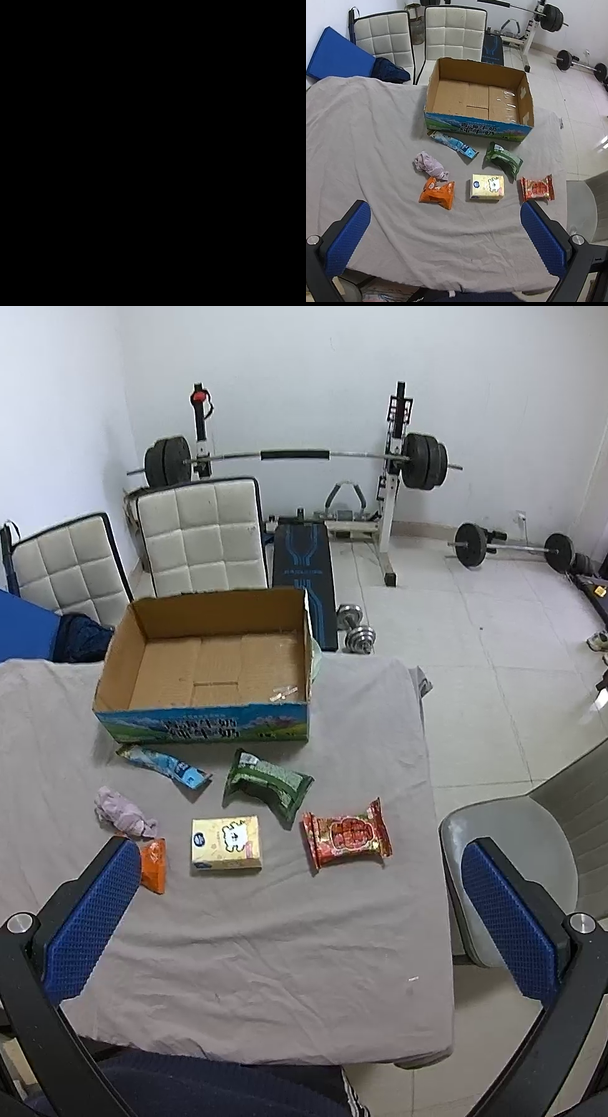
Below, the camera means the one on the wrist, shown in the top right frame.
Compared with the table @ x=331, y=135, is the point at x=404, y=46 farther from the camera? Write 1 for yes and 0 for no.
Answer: 1
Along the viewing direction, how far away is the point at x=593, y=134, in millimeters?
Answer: 1573mm
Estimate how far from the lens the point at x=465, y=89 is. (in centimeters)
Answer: 65.7cm
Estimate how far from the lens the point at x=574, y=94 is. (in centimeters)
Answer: 178.8cm
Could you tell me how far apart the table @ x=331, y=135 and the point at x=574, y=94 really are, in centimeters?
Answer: 234.5cm
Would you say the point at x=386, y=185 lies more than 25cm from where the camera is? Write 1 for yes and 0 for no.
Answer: 1
